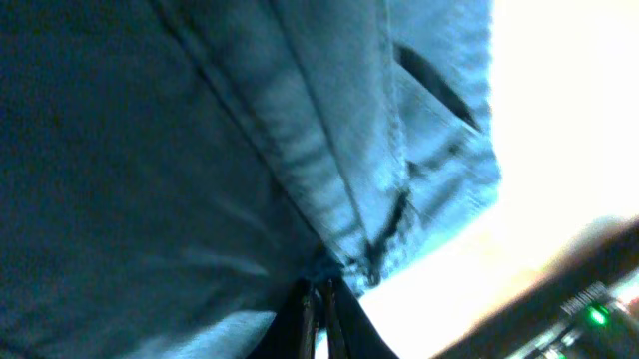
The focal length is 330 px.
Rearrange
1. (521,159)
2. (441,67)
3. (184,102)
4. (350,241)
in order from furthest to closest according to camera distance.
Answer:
(521,159) > (350,241) > (441,67) > (184,102)

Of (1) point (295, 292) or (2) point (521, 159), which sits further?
(2) point (521, 159)

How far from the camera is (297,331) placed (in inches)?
2.72

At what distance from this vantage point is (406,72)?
0.10 metres

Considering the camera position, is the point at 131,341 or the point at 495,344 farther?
the point at 495,344

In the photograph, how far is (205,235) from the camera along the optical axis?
9.8 cm

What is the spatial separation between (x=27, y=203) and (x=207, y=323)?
68 millimetres

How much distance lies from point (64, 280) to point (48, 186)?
0.03m

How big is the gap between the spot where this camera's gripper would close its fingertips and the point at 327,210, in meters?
0.03

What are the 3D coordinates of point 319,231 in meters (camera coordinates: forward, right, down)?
(0.114, -0.001, 0.018)

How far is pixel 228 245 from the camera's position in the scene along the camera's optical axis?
10.3 cm

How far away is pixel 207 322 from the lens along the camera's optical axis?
115mm

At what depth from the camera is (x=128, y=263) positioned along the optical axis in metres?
0.09

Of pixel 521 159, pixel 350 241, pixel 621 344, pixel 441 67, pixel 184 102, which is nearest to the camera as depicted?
pixel 184 102

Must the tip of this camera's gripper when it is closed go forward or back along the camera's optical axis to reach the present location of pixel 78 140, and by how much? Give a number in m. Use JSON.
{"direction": "back", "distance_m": 0.023}

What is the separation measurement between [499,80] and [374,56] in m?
0.06

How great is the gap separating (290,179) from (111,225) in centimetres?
5.0

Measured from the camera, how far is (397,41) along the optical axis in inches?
3.59

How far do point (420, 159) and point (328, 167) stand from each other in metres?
0.04

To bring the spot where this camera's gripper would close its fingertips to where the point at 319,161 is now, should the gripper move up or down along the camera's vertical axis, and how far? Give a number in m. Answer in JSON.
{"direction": "up", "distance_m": 0.040}

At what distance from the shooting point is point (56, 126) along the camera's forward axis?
0.07 metres

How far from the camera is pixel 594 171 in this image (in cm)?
20.0

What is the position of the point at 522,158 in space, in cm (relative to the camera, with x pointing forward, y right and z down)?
(15.4, 9.6, -1.1)

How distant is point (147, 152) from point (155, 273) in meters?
0.04

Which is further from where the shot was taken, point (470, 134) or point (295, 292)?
point (470, 134)

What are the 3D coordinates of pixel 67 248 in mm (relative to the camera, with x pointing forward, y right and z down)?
(81, -64, 17)

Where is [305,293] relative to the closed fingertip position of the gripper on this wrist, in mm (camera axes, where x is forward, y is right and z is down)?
(-9, -3, -3)
